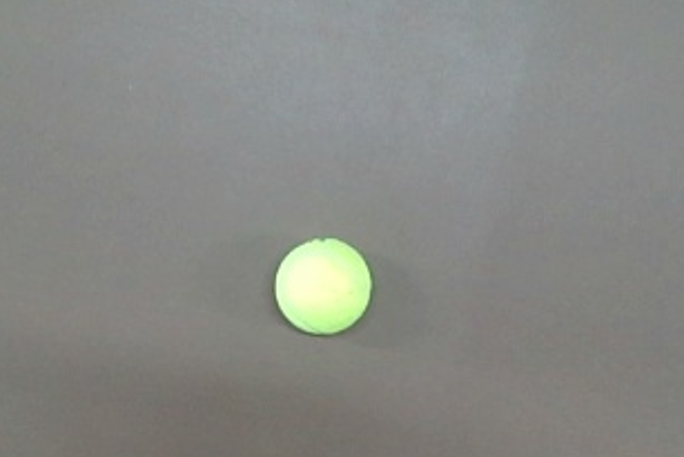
Q: Compared to 100 millimeters, is the yellow-green tennis ball wider? Return JSON.
A: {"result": false}
Q: Checking: how far is the yellow-green tennis ball from my camera right now in millimetres? A rough figure will do. Return JSON.
A: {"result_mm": 583}
